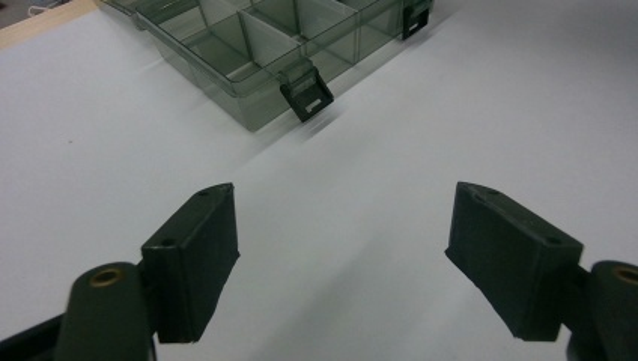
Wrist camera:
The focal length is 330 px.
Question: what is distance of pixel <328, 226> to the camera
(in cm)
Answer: Roughly 17 centimetres.

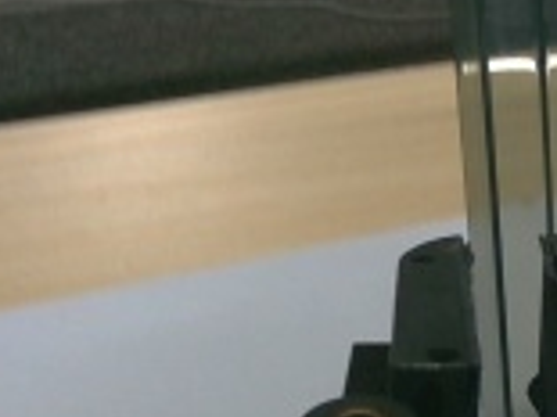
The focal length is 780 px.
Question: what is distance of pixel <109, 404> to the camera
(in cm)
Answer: Roughly 20 centimetres.

